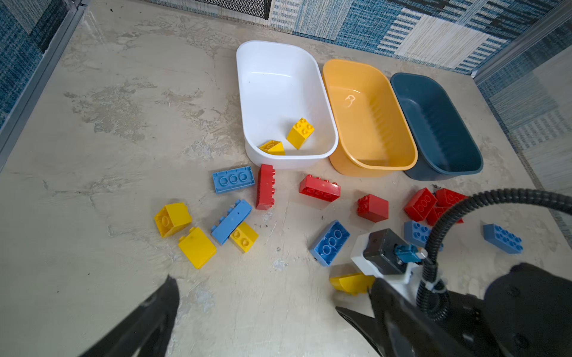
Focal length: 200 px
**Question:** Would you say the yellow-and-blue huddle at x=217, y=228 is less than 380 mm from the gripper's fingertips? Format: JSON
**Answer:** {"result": true}

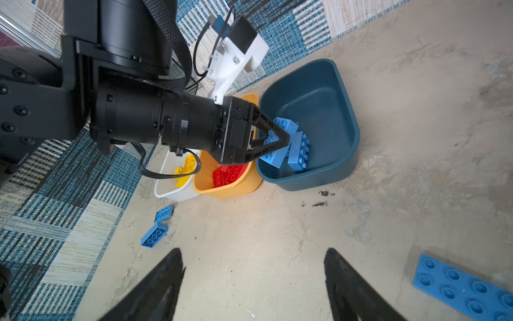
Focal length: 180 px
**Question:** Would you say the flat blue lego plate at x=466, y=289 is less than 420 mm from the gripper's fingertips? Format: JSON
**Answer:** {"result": true}

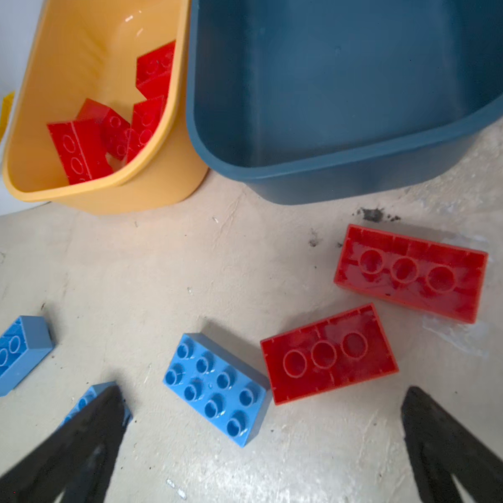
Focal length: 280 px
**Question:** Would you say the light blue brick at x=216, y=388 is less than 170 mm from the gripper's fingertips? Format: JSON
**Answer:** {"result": true}

